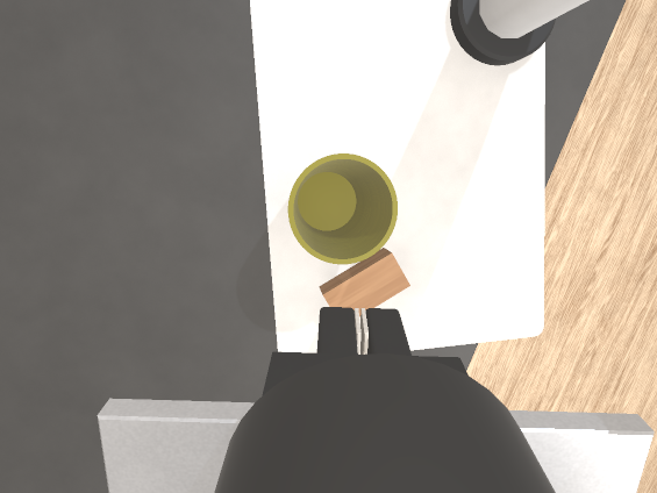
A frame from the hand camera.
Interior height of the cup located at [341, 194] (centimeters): 9.0 centimeters
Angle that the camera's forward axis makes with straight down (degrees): 12 deg
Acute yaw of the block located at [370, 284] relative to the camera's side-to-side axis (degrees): 30 deg
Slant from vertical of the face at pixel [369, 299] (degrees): 90 deg
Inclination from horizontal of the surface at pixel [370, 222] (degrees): 85 deg
